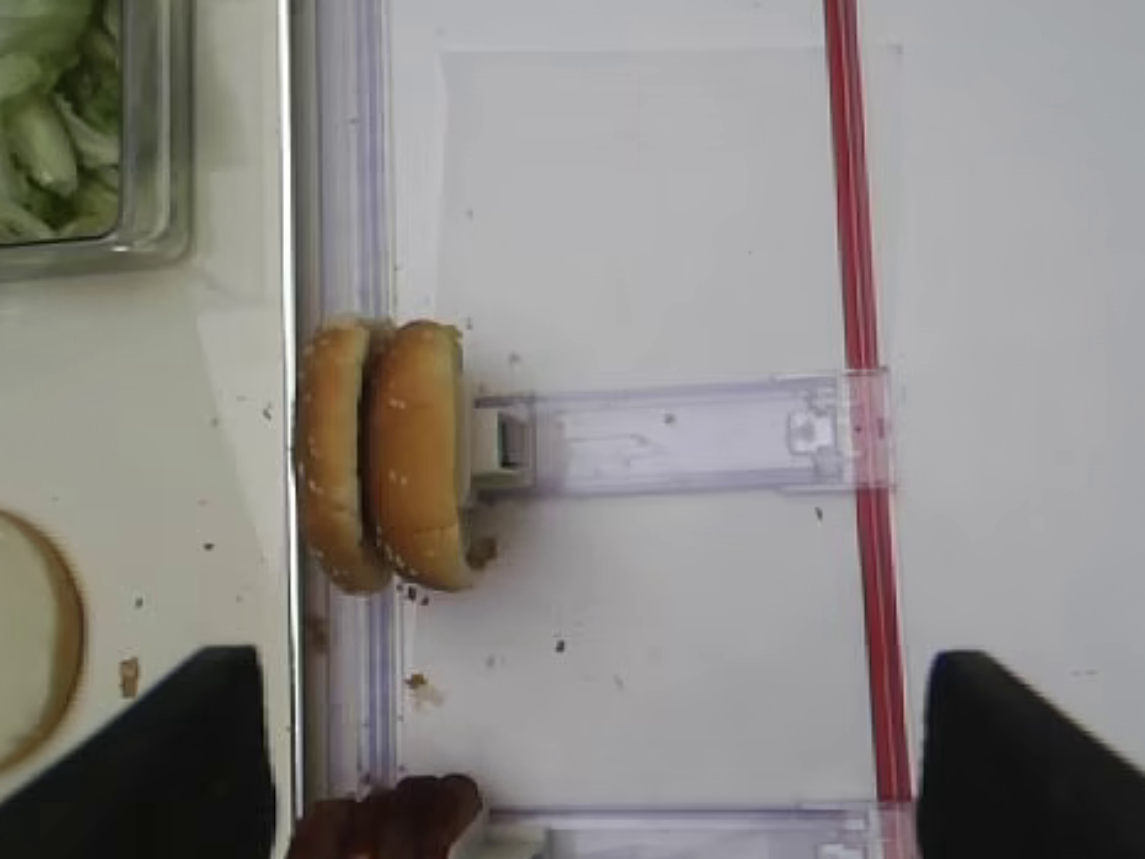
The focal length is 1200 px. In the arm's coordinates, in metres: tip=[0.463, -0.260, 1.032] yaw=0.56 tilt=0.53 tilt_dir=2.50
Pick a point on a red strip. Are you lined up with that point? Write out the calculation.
Red strip: pixel (872, 508)
Going straight down, the gripper lands at: (767, 609)
Gap right in the picture ≈ 0.033 m
Gap up in the picture ≈ 0.032 m
Picture right, in the arm's axes = (cos(yaw), sin(yaw)) = (cos(0.56), sin(0.56)) = (0.847, 0.531)
Picture up, in the arm's axes = (-sin(yaw), cos(yaw)) = (-0.531, 0.847)
Move = gap right · picture right + gap up · picture up = 0.033 · (0.847, 0.531) + 0.032 · (-0.531, 0.847) = (0.011, 0.045) m
New position = tip + move = (0.463, -0.260) + (0.011, 0.045) = (0.474, -0.215) m
Length of the move = √(0.011² + 0.045²) = 0.046 m
Lined up (within 0.02 m)? 0.046 ≥ 0.02, so no
